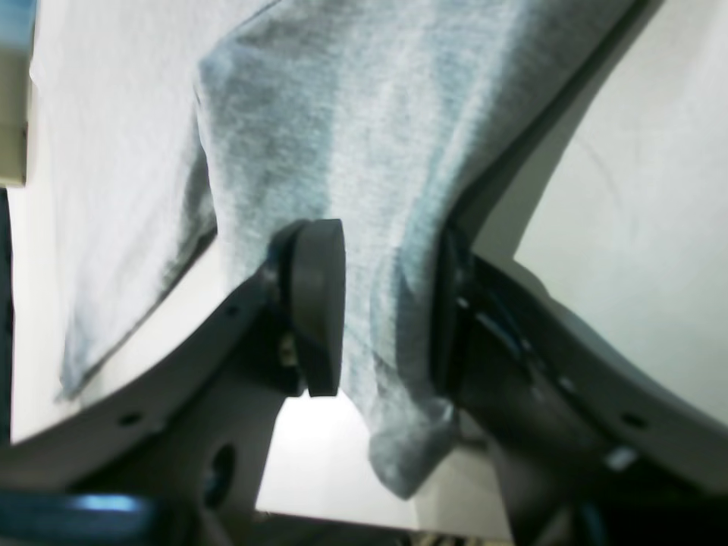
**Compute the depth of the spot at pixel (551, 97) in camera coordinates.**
About 88mm.

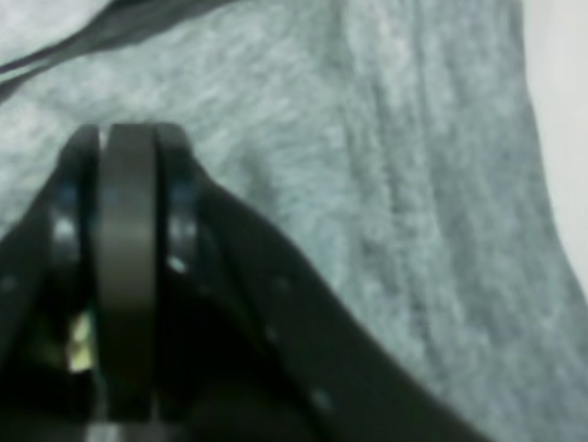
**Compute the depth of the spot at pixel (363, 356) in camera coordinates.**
About 74mm.

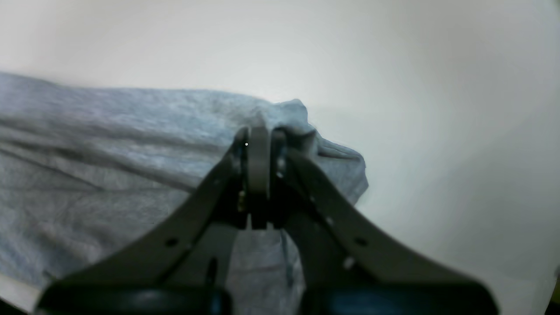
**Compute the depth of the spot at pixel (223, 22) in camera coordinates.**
About 229mm.

